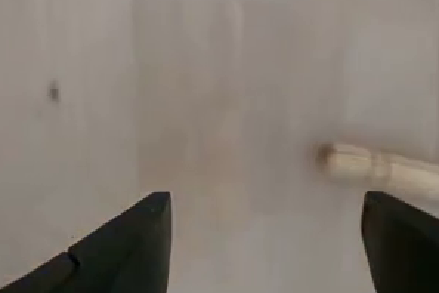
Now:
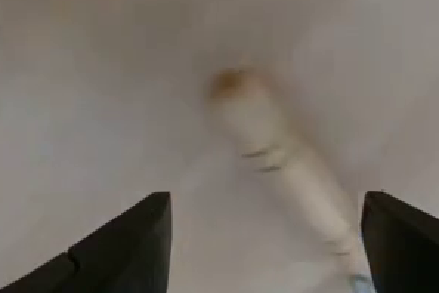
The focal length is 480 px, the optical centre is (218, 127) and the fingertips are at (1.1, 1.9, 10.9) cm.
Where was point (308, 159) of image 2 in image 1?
[399, 160]
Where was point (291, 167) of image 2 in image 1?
[392, 170]
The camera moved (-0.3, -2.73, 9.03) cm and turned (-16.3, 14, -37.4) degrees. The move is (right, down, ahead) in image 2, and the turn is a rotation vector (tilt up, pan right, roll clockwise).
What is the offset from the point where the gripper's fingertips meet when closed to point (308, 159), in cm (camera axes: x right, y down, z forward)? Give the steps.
In image 1: (399, 160)
Lens distortion: small
Without the rotation = (399, 160) rotated by (16.3, -14, 37.4) degrees = (269, 95)
Shift in y = 95 - 159 = -64 px
Pixels from centre = 95 - 127 = -32 px
Depth = (focal length · move down - pixels from centre · move ahead) / shift = (480 · (-2.73) - (-32) · 9.03) / (-64) = (-1310.4 - (-288.96)) / (-64) = -1021.44 / (-64) = 16.0 cm
Right of the camera = (x - centre x) · depth / focal length = (308 - 218) · 16.0 / 480 = 3.0 cm
Down from the camera = (y - centre y) · depth / focal length = (159 - 127) · 16.0 / 480 = 1.1 cm
From the fingertips = (right, down, depth) - fingertips = (3.0, 1.1, 16.0) - (1.1, 1.9, 10.9) = (1.9, -0.8, 5.1) cm
Would closing now pinch that exact spot? no
